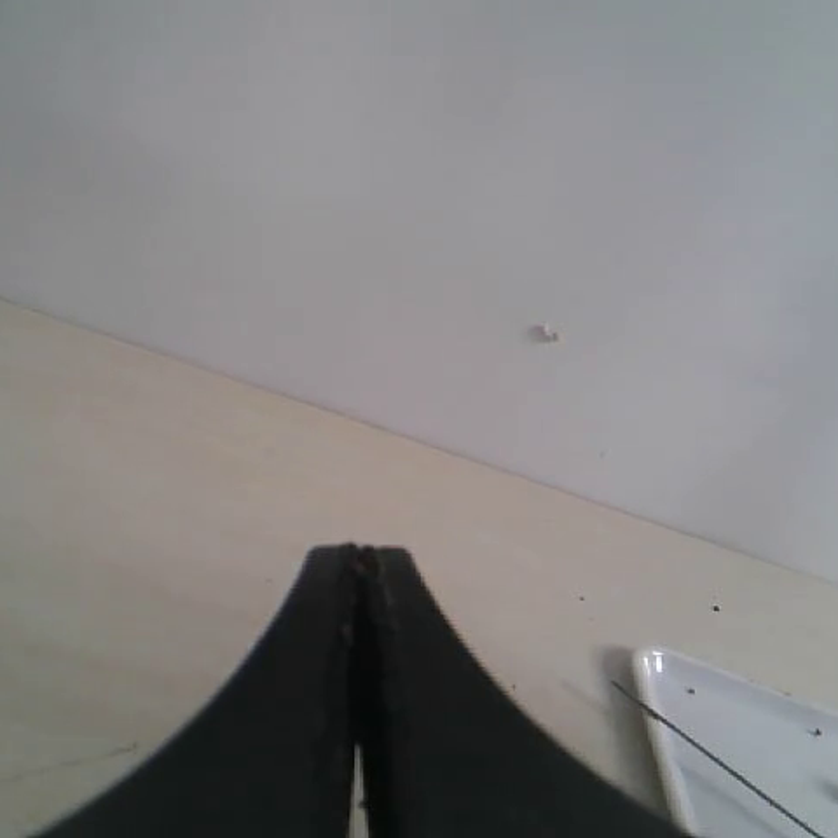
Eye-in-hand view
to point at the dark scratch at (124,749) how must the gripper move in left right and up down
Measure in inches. left by 3.8; down by 7.7
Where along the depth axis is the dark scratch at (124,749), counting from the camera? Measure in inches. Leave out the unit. 14.0
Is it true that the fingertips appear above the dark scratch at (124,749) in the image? yes
